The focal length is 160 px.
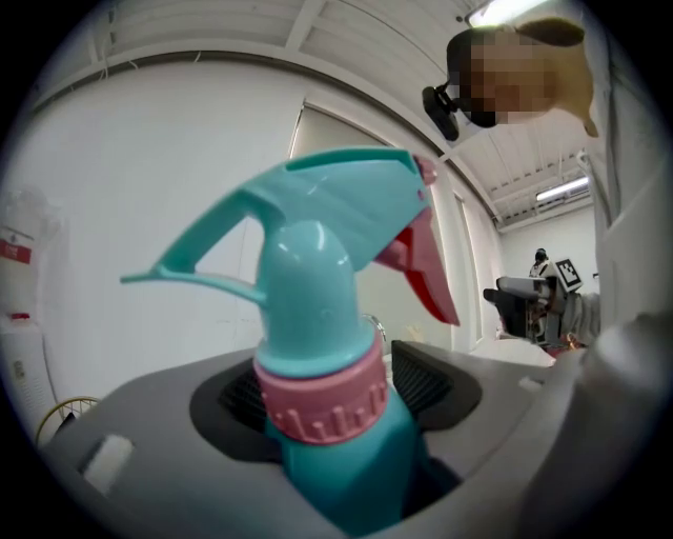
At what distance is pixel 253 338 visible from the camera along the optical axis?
43.5 cm

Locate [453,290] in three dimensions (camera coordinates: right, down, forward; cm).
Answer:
(110.6, 21.0, 132.0)

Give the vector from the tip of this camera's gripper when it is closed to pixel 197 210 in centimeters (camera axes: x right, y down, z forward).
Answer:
(-48.4, -25.0, 30.5)

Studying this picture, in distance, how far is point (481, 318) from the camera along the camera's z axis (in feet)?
5.480

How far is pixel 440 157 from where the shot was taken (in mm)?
1569

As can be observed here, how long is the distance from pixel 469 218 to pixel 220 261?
3.129m

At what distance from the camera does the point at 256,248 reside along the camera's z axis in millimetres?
495

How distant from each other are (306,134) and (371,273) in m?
1.032

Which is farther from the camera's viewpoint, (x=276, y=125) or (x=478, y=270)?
(x=478, y=270)

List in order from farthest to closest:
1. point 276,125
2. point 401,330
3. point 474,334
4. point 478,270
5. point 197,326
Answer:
point 478,270, point 474,334, point 401,330, point 276,125, point 197,326

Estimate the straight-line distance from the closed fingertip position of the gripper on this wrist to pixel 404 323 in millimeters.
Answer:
967

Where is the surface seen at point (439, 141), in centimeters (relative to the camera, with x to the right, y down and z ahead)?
(114.4, -143.8, 133.7)

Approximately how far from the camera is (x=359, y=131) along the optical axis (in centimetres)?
121.4

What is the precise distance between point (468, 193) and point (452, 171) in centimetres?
53.8

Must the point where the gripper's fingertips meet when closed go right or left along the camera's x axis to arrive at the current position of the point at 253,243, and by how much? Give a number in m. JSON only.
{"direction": "left", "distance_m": 0.291}

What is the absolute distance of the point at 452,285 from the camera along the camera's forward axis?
4.369ft

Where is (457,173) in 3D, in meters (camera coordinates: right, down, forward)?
(1.844, -1.465, 1.888)

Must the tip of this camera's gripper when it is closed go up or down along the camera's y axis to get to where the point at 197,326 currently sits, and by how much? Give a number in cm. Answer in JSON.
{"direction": "down", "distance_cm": 11.9}

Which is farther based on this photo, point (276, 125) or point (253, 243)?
point (276, 125)

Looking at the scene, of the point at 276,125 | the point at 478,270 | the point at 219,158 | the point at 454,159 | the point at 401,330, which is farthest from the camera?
the point at 478,270

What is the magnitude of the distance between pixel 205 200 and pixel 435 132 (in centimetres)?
214.0

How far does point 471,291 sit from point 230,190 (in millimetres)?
1905

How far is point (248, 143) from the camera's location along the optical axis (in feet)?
1.781

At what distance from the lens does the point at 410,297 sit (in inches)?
39.63

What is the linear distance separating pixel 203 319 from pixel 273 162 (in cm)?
65.5

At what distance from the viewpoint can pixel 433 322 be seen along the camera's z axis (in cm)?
109.7

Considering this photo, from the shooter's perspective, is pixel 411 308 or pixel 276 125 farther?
pixel 411 308
